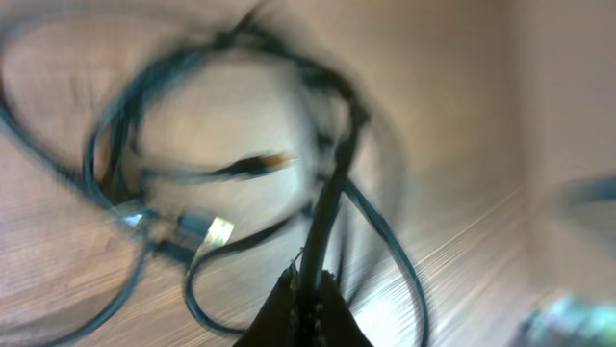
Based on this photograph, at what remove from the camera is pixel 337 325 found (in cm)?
6.1

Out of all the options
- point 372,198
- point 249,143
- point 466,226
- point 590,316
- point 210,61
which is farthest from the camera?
point 590,316

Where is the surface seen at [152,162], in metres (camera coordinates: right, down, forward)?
(-0.108, -0.008, 0.215)

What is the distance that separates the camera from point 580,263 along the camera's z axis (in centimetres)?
68.2

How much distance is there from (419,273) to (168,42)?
0.394 m

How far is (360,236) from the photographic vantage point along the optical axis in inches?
13.73

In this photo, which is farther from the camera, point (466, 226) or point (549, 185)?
point (549, 185)

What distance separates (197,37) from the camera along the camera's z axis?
0.773 feet

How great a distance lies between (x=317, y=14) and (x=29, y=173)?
0.881 feet

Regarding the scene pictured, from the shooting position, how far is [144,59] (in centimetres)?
21.2

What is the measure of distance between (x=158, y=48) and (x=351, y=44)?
20.6 centimetres

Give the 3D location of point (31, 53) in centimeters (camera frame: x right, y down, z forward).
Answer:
(-15.7, -6.8, 17.5)

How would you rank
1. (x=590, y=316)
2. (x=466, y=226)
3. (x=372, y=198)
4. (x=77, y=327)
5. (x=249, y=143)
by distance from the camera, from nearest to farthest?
(x=77, y=327) < (x=249, y=143) < (x=372, y=198) < (x=466, y=226) < (x=590, y=316)

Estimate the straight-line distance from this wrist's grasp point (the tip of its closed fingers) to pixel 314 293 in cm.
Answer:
2.0

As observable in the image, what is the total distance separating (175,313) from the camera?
0.222 m

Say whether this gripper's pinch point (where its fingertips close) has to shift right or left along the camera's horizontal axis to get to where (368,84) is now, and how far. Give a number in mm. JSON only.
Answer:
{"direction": "right", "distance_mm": 70}

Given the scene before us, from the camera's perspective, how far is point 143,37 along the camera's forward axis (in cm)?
21.2

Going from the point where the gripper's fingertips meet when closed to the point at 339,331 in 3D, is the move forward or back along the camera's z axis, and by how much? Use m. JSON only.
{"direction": "back", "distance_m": 0.036}

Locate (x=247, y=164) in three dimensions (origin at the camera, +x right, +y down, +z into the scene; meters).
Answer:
(-0.051, -0.008, 0.261)

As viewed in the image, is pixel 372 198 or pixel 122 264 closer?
pixel 122 264

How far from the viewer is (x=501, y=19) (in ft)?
2.064

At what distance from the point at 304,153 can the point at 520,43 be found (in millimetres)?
665

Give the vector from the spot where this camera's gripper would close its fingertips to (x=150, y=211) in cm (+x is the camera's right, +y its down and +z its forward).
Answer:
(-10.7, -0.8, 11.8)

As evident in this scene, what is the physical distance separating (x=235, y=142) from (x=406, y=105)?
0.253 metres

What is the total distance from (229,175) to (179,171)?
0.039 meters

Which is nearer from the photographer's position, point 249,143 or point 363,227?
point 249,143

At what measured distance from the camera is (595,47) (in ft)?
1.953
